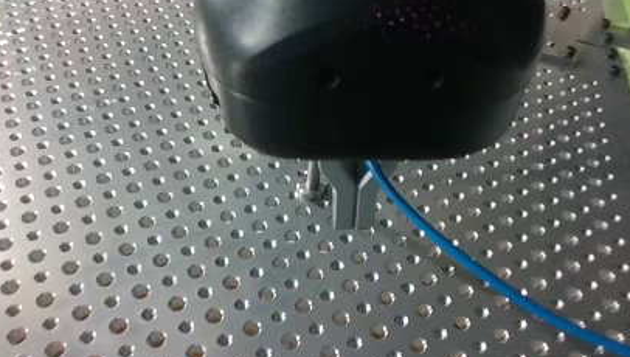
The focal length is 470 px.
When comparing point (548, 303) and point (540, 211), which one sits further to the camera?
point (540, 211)

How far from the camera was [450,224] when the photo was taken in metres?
0.288

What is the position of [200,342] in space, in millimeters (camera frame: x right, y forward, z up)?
(-55, 225, -79)

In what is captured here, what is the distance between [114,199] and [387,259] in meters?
0.163

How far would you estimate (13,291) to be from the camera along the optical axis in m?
0.235

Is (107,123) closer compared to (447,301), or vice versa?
(447,301)

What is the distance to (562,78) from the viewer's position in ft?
1.344

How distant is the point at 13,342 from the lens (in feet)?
0.720

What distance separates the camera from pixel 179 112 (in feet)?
1.102

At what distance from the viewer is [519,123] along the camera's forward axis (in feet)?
1.183

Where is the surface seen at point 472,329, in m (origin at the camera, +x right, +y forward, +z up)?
(0.081, 0.241, -0.078)

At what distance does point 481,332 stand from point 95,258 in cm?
20.7

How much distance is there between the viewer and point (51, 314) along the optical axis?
22.8cm

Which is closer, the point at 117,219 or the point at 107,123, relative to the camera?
the point at 117,219

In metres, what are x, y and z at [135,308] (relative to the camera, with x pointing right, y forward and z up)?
(-0.089, 0.234, -0.064)

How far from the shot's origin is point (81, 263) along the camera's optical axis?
0.248 metres

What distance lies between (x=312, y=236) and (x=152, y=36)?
235 millimetres

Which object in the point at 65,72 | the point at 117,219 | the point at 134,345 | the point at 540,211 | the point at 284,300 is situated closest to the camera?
the point at 134,345

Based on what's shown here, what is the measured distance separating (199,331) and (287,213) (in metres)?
0.086

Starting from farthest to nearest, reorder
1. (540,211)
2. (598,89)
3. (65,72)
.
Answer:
(598,89) > (65,72) > (540,211)

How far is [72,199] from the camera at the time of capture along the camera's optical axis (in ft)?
0.904

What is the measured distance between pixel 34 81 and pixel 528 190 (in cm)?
35.2

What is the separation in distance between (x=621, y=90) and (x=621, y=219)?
0.517 feet
